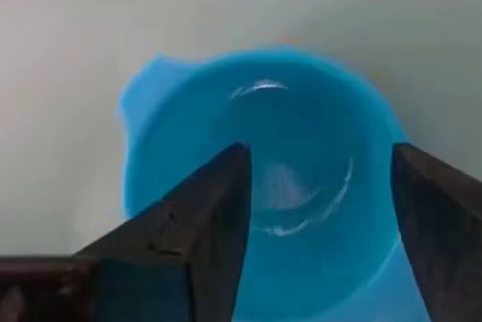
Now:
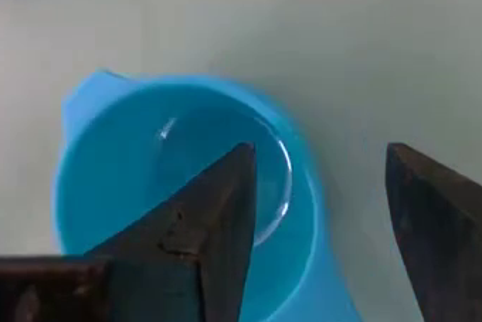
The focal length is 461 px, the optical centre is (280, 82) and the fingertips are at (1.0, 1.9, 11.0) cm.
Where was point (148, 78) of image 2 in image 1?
[211, 58]
